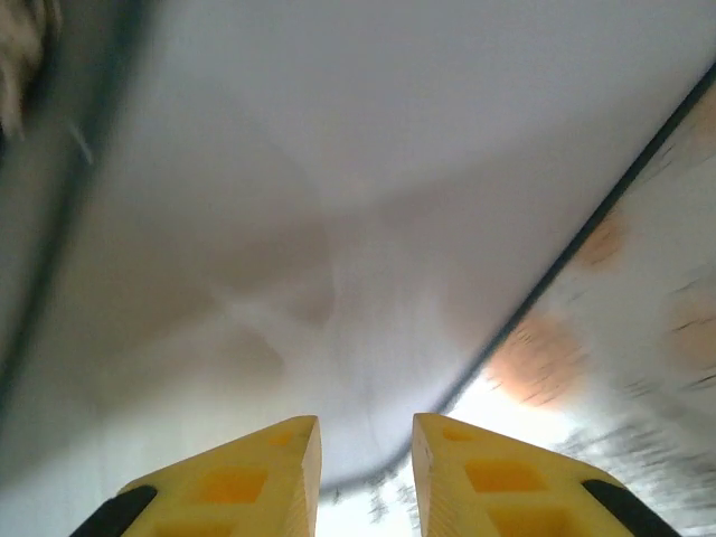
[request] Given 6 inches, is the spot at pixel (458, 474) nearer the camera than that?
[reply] yes
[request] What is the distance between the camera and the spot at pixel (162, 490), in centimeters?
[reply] 6.2 centimeters
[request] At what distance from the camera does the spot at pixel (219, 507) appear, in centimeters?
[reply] 5.9 centimeters
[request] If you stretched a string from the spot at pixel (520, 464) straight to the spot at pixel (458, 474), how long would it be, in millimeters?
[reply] 12 millimeters
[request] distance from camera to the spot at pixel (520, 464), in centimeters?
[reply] 6.9 centimeters
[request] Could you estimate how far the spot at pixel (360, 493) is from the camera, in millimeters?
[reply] 169 millimeters
